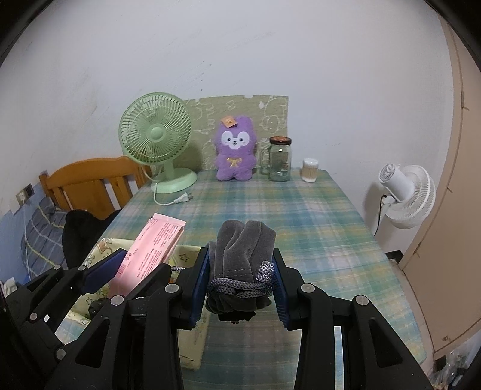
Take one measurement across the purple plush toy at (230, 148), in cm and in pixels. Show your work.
Real span ≈ 12.2 cm
Edges: (216, 148), (253, 148)
Span in the image = 253 − 216 = 37 px
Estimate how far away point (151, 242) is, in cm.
14.0
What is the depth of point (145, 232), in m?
0.148
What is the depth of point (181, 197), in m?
0.510
